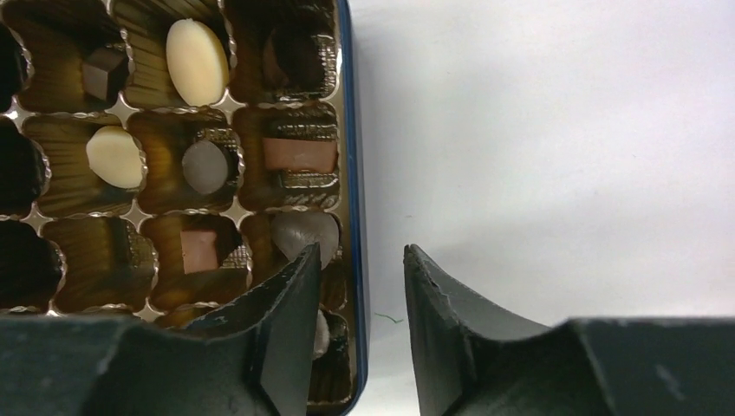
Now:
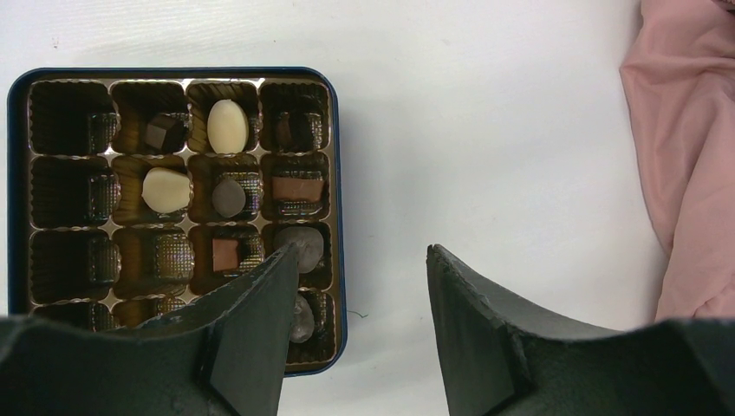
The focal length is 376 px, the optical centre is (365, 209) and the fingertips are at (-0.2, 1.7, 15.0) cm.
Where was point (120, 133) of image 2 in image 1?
[33, 79]
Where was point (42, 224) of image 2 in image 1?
out of view
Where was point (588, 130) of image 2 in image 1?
out of view
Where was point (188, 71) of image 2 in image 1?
out of view
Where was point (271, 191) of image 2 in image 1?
[263, 158]
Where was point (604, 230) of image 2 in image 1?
out of view
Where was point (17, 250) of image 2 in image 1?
out of view
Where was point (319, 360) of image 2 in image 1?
[337, 398]
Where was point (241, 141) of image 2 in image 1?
[216, 85]
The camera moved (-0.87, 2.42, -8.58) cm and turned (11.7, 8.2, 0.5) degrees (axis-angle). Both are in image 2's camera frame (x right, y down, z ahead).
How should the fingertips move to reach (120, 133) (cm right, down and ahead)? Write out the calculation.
Same point in image 1: (33, 79)
Lens distortion: small
Corrected for the turn = (33, 79) rotated by (-11.7, -8.2, -0.5) degrees = (-56, 151)
Disparity in x = -56 - 120 = -176 px
Pixels from centre = -56 - 365 = -421 px
Depth = (focal length * move right - pixels from centre * move ahead) / disparity = (376 * (-0.87) - (-421) * (-8.58)) / (-176) = (-327.12 - 3612.18) / (-176) = -3939.3 / (-176) = 22.4 cm
Right of the camera ≈ -14.8 cm
Down from the camera ≈ -4.6 cm
Offset = (right, down, depth) - fingertips = (-14.8, -4.6, 22.4) - (-0.2, 1.7, 15.0) = (-14.6, -6.3, 7.4) cm
Would the fingertips close on that exact spot? no
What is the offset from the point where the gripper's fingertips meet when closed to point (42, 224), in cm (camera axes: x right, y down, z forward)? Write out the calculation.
Same point in image 1: out of view, so can't triangulate
Estimated depth ≈ 21.1 cm
Right of the camera ≈ -18.4 cm
Down from the camera ≈ 0.9 cm
Offset = (right, down, depth) - fingertips = (-18.4, 0.9, 21.1) - (-0.2, 1.7, 15.0) = (-18.2, -0.8, 6.1) cm
Would the fingertips close on that exact spot? no
